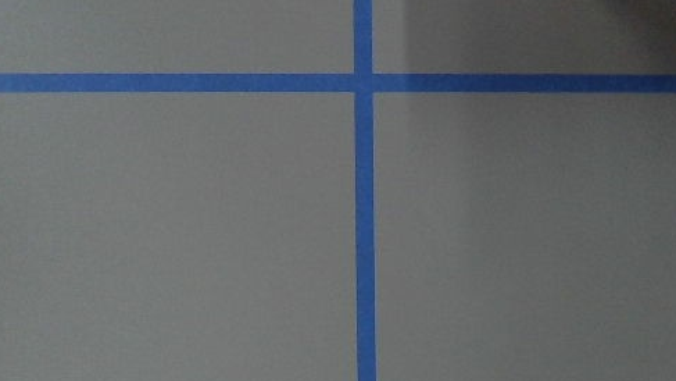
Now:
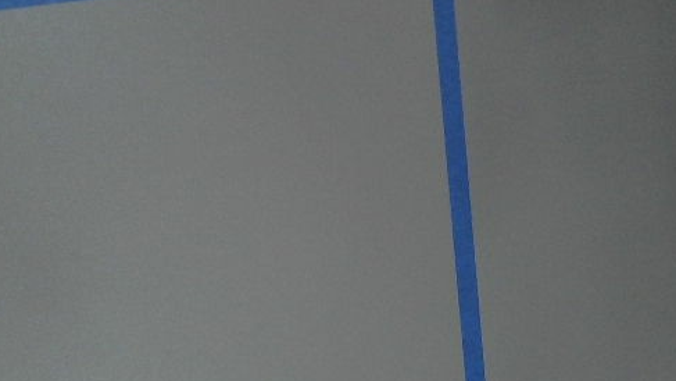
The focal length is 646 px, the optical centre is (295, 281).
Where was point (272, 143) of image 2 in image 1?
[199, 240]
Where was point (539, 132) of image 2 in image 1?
[442, 254]
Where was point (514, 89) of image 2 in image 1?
[422, 213]
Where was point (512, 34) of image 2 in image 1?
[424, 165]
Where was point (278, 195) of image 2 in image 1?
[200, 288]
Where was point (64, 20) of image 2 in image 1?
[16, 108]
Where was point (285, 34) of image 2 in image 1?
[220, 143]
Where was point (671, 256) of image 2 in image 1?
[554, 377]
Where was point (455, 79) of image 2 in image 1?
[371, 200]
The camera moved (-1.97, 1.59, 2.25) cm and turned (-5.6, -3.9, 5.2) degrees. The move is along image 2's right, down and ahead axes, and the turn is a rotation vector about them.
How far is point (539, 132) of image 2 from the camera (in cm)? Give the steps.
In image 1: (442, 254)
Lens distortion: small
Without the rotation = (442, 254) rotated by (5.6, 3.9, -5.2) degrees = (485, 174)
Shift in x = 485 - 539 = -54 px
Pixels from centre = 485 - 295 = 190 px
Depth = (focal length * move right - pixels from centre * move ahead) / shift = (646 * (-1.97) - 190 * 2.25) / (-54) = (-1272.62 - 427.5) / (-54) = -1700.12 / (-54) = 31.5 cm
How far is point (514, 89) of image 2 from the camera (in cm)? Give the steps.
In image 1: (422, 213)
Lens distortion: small
Without the rotation = (422, 213) rotated by (5.6, 3.9, -5.2) degrees = (461, 133)
Shift in x = 461 - 514 = -53 px
Pixels from centre = 461 - 295 = 166 px
Depth = (focal length * move right - pixels from centre * move ahead) / shift = (646 * (-1.97) - 166 * 2.25) / (-53) = (-1272.62 - 373.5) / (-53) = -1646.12 / (-53) = 31.1 cm
